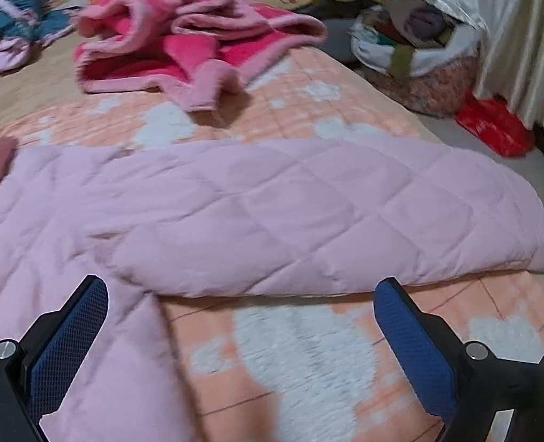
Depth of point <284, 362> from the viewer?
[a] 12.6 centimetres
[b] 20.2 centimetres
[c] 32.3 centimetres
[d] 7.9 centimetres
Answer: [b] 20.2 centimetres
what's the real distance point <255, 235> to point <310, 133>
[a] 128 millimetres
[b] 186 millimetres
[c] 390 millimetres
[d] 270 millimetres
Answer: [b] 186 millimetres
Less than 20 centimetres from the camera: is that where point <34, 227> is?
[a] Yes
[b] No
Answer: [b] No
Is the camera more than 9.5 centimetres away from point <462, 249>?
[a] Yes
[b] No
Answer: [a] Yes
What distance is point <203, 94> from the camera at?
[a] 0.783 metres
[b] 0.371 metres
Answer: [b] 0.371 metres
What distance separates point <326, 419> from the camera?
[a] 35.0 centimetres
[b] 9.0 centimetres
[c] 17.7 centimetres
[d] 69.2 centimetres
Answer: [c] 17.7 centimetres
